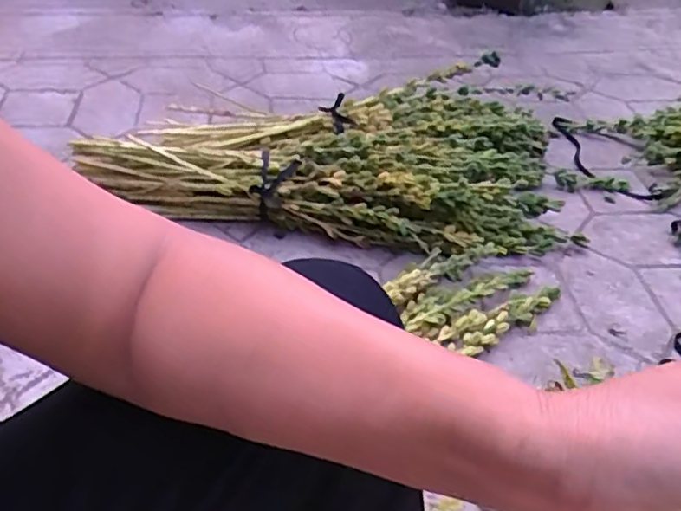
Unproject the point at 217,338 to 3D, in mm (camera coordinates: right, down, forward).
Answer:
(-59, 40, 297)

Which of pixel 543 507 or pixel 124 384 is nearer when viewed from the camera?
pixel 543 507

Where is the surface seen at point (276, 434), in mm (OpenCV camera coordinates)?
(-30, 84, 292)

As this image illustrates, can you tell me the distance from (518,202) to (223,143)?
1.928 feet

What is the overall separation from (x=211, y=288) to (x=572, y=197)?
1131mm

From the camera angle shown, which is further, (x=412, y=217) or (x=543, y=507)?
(x=412, y=217)

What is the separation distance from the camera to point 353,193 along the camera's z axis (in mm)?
1129

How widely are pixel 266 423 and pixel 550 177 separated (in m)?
1.147

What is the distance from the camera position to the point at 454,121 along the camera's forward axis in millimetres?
1316

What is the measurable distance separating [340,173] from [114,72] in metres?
0.861

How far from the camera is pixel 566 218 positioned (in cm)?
121.3

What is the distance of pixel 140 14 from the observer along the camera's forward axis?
204.8cm

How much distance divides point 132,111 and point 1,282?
136.6 centimetres

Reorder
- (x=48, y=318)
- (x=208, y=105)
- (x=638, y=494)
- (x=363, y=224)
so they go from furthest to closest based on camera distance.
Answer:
(x=208, y=105)
(x=363, y=224)
(x=48, y=318)
(x=638, y=494)

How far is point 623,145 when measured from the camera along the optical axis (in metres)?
1.493

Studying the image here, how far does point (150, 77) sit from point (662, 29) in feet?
4.752

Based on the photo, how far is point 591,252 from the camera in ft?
3.870

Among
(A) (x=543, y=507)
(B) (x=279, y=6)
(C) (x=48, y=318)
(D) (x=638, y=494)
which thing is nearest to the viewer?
(D) (x=638, y=494)

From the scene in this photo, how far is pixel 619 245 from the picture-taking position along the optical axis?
120.8 cm

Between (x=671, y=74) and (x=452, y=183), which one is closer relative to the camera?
(x=452, y=183)

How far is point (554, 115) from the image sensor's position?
1508mm

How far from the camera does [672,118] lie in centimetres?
138.3

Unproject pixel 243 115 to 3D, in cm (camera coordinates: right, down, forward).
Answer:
(-20.4, -29.6, 130.8)
